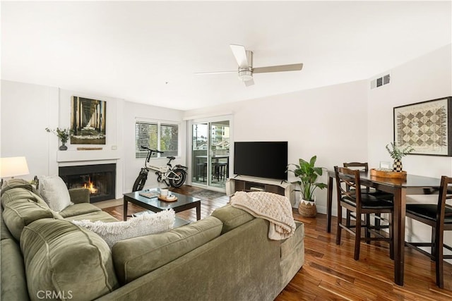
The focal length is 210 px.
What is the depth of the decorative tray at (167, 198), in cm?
291.4
